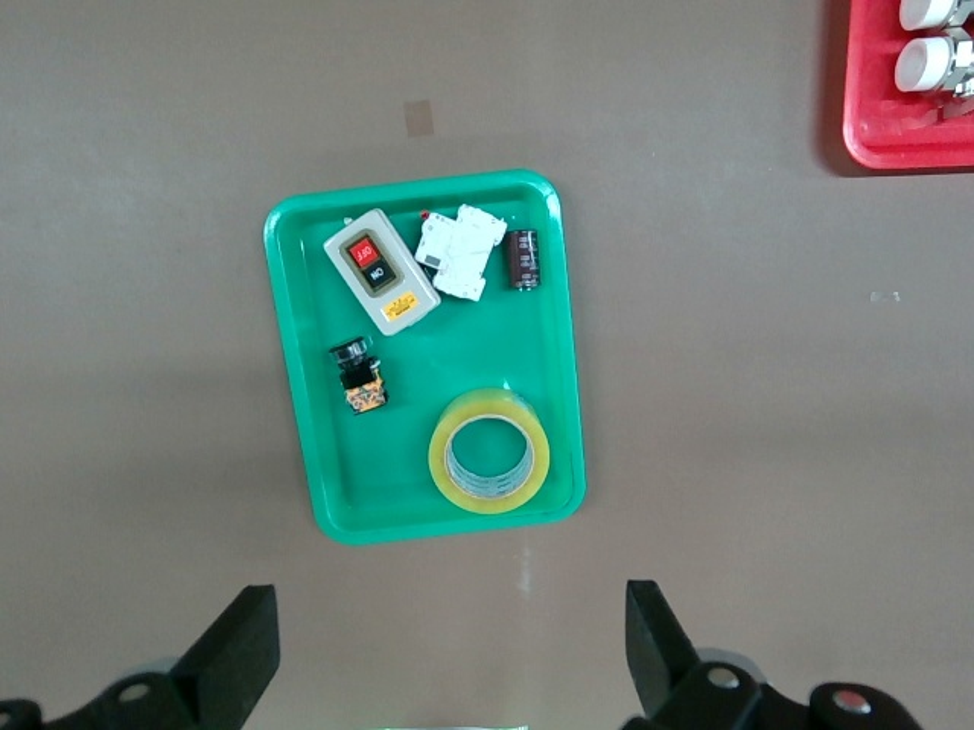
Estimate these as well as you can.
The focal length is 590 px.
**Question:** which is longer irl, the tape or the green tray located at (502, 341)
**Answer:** the green tray

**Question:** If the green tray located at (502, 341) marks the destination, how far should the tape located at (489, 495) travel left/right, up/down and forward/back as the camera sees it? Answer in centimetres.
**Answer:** right: 1.3cm; up: 14.4cm; forward: 1.5cm

